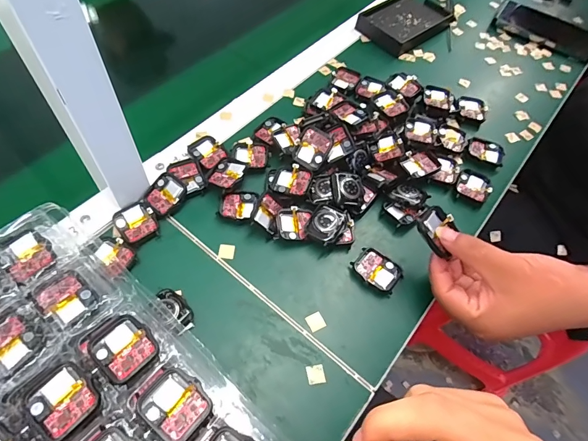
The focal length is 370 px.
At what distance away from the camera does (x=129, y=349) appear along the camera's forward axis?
25.4cm

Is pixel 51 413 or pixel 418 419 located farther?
pixel 51 413

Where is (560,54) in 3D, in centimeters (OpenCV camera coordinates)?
(42.9, -26.7, 62.8)

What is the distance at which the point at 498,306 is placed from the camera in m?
0.311

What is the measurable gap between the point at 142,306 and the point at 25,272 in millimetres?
97

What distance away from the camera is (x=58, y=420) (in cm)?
22.4

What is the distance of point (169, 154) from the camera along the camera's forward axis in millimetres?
431

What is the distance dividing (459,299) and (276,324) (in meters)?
0.165

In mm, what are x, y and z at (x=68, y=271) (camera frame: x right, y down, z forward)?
(-182, 41, 287)

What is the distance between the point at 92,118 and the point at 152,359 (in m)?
0.193

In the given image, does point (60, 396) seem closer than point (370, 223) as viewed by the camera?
Yes

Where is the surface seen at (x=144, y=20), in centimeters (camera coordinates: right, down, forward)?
(-46.7, -62.1, 114.6)

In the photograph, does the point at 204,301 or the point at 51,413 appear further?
the point at 204,301

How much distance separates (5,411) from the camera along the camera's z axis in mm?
224

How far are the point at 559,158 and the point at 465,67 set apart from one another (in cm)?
19.7

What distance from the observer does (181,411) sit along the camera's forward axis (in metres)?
0.239

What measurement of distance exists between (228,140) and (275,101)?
99mm

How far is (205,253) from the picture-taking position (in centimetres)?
37.2

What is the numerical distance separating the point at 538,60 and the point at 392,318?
1.718 feet

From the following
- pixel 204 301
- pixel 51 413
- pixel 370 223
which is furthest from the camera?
pixel 370 223

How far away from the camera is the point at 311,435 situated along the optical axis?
297mm

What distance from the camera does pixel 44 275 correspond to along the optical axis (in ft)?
0.921

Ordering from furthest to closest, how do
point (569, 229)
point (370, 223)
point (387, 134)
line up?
point (569, 229) → point (387, 134) → point (370, 223)
